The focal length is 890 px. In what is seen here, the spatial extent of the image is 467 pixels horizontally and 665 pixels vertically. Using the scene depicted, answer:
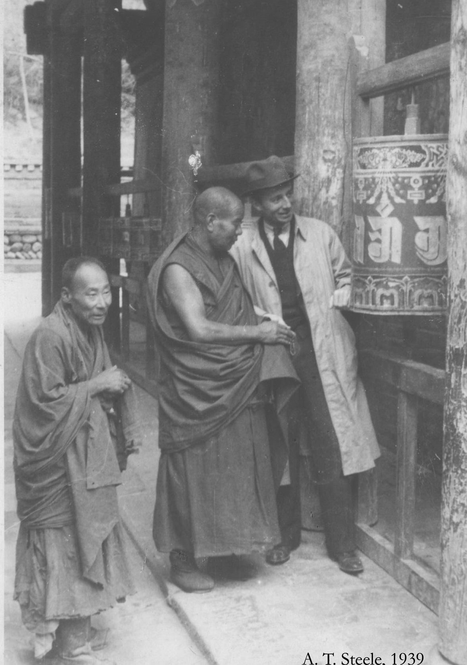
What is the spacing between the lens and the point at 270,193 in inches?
155

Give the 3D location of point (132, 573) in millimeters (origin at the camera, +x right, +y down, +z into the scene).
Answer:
(-483, 1153, 4258)

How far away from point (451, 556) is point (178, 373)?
1.34 metres

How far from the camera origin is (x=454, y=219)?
2914 mm

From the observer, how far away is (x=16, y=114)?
27.0m

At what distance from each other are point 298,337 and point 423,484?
1617 millimetres

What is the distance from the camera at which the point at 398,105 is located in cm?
569

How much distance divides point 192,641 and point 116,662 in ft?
1.08

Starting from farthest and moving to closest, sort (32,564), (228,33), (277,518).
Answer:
1. (228,33)
2. (277,518)
3. (32,564)

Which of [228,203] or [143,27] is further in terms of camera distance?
[143,27]

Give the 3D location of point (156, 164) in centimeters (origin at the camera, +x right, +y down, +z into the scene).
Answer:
(-94, -205, 1084)

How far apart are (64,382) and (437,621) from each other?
68.5 inches

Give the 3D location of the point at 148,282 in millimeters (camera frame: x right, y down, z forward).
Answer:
(-359, -210, 3771)

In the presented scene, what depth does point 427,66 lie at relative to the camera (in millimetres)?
3447

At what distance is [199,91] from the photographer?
5.66 metres

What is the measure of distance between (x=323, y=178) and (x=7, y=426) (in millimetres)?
3608

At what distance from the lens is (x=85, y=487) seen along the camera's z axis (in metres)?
3.22

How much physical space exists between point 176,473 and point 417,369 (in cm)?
112

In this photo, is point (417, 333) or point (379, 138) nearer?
point (379, 138)

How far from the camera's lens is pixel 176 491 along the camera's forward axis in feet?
12.6

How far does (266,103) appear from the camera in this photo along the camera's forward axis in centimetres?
710

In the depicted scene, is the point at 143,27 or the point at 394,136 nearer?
the point at 394,136

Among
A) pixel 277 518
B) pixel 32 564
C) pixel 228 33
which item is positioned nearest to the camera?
pixel 32 564
